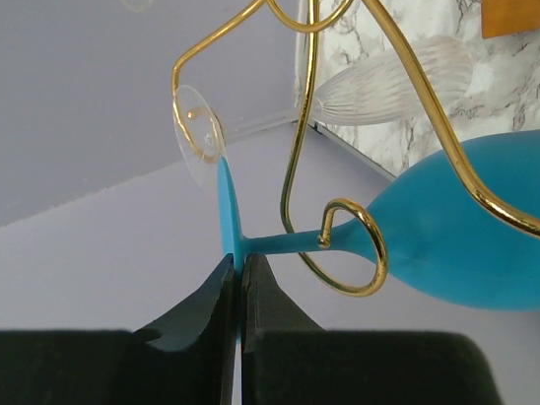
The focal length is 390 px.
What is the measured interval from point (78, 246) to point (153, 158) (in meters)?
0.178

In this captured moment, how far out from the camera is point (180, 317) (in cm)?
8.4

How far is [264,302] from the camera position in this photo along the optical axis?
0.094 meters

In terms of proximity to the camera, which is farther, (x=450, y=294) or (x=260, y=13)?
(x=260, y=13)

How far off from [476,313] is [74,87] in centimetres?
55.0

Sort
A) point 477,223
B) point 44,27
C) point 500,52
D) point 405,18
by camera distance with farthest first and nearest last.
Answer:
point 405,18 → point 44,27 → point 500,52 → point 477,223

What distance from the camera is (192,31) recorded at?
0.523 meters

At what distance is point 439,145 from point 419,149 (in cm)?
3.0

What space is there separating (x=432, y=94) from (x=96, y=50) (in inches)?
18.23

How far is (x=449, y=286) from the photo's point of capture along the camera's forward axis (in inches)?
6.06

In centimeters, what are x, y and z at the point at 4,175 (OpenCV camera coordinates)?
(-33.1, -3.3, 47.2)

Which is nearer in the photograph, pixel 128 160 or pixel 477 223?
pixel 477 223

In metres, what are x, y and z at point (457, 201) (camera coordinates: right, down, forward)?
(0.072, 0.000, 0.148)

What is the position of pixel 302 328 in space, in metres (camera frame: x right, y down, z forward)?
(0.006, 0.025, 0.077)

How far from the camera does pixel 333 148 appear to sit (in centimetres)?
67.5

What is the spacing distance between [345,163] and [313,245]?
0.514 meters

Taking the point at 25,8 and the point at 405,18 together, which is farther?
the point at 405,18

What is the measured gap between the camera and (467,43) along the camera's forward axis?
41.2cm

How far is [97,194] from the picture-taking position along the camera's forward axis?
55.9 centimetres

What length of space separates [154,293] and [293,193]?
253 mm

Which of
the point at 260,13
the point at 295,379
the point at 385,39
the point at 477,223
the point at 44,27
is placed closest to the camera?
the point at 295,379

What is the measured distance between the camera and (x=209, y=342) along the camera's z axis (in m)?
0.067

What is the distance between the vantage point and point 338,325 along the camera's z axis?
42.3 centimetres
